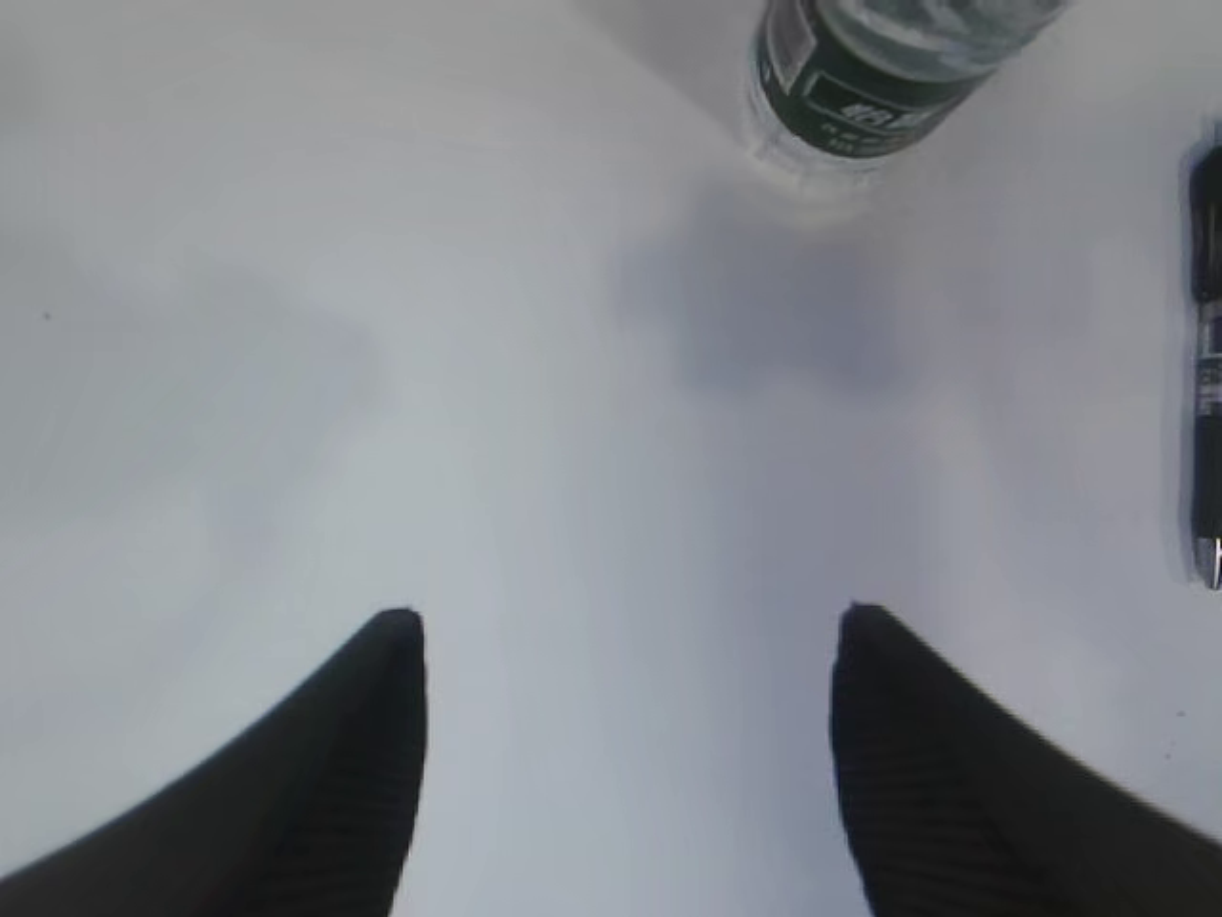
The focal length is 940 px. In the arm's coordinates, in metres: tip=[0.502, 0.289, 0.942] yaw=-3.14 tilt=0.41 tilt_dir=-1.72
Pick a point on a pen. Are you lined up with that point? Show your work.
Pen: pixel (1207, 176)
Where the gripper would land: (586, 553)
Offset right in the image: about 0.185 m
Offset up in the image: about 0.114 m
Image right, in the arm's axes = (cos(yaw), sin(yaw)) = (cos(-3.14), sin(-3.14)) = (-1.000, -0.002)
Image up, in the arm's axes = (-sin(yaw), cos(yaw)) = (0.002, -1.000)
Move = offset right * image right + offset up * image up = 0.185 * (-1.000, -0.002) + 0.114 * (0.002, -1.000) = (-0.185, -0.114) m
Goal = tip + move = (0.502, 0.289) + (-0.185, -0.114) = (0.317, 0.175) m
Length of the move = sqrt((-0.185)^2 + (-0.114)^2) = 0.217 m
Lined up (within 0.02 m)? 0.217 >= 0.02, so no
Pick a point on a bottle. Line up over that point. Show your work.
Bottle: pixel (854, 77)
Where the gripper would land: (586, 553)
Offset right in the image: about 0.056 m
Offset up in the image: about 0.114 m
Image right, in the arm's axes = (cos(yaw), sin(yaw)) = (cos(-3.14), sin(-3.14)) = (-1.000, -0.002)
Image up, in the arm's axes = (-sin(yaw), cos(yaw)) = (0.002, -1.000)
Move = offset right * image right + offset up * image up = 0.056 * (-1.000, -0.002) + 0.114 * (0.002, -1.000) = (-0.056, -0.114) m
Goal = tip + move = (0.502, 0.289) + (-0.056, -0.114) = (0.446, 0.175) m
Length of the move = sqrt((-0.056)^2 + (-0.114)^2) = 0.127 m
Lined up already (within 0.02 m)? 0.127 >= 0.02, so no
